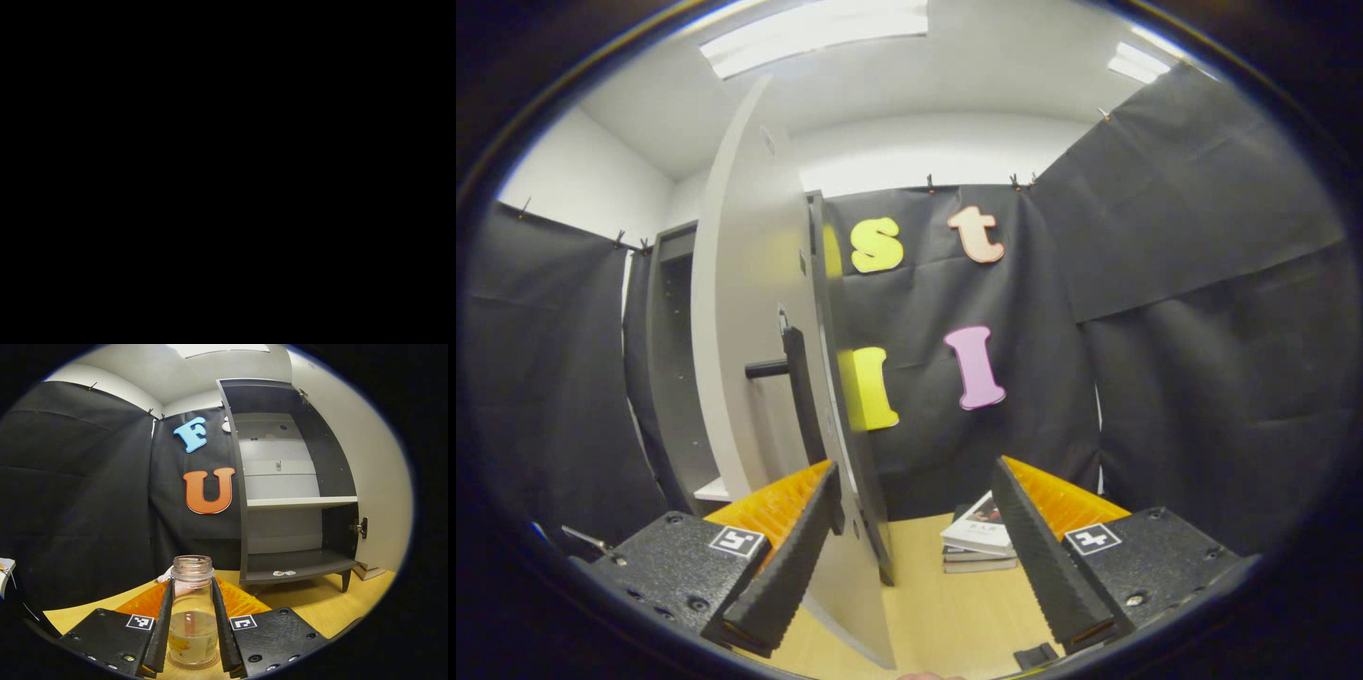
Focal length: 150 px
the depth at the point at (103, 476)?
Close to 59.1 cm.
How far off is the cabinet at (296, 502) from the point at (103, 476)?
Just about 87.6 cm.
For this photo, is the cabinet at (296, 502) or the point at (297, 545) closer to the camera?
Should be the cabinet at (296, 502).
